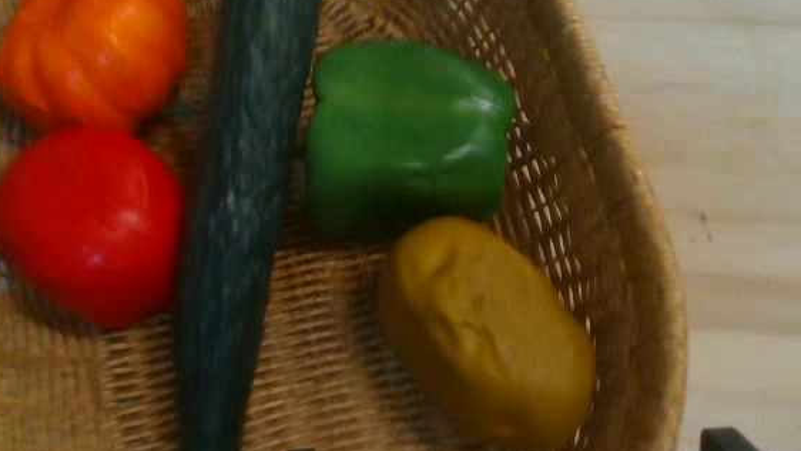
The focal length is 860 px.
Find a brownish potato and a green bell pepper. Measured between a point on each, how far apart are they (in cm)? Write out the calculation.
Brownish potato: at (488, 331), depth ≈ 29.6 cm
Green bell pepper: at (411, 130), depth ≈ 31.6 cm
Difference across the image ≈ 7.8 cm
Depth difference = 31.6 − 29.6 = 2.0 cm
Straight-line distance = √(difference across the image² + depth difference²) = √(7.8² + 2.0²) = 8.1 cm
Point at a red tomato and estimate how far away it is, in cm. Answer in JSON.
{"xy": [87, 223], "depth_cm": 32.1}
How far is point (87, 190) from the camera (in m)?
0.323
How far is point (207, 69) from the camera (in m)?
0.387
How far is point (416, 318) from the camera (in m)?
0.304
